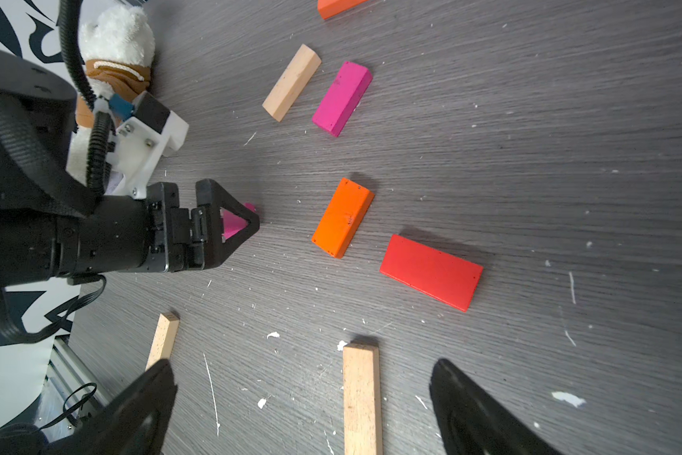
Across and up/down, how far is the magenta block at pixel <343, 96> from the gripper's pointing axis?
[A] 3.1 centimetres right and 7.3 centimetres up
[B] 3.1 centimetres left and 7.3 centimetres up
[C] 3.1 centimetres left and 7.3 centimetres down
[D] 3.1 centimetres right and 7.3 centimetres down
A
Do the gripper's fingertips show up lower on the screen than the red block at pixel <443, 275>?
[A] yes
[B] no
A
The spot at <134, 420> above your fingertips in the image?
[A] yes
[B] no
B
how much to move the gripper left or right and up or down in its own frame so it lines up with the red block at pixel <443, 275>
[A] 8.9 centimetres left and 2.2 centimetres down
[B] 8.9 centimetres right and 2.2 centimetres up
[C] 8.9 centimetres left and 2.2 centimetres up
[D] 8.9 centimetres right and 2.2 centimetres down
D
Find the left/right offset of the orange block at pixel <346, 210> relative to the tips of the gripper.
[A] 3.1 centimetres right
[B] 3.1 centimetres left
A
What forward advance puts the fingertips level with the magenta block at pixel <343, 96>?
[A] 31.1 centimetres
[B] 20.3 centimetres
B
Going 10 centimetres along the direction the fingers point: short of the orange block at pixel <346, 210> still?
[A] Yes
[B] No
A
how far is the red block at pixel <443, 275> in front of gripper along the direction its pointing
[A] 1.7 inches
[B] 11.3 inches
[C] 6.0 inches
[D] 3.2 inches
D
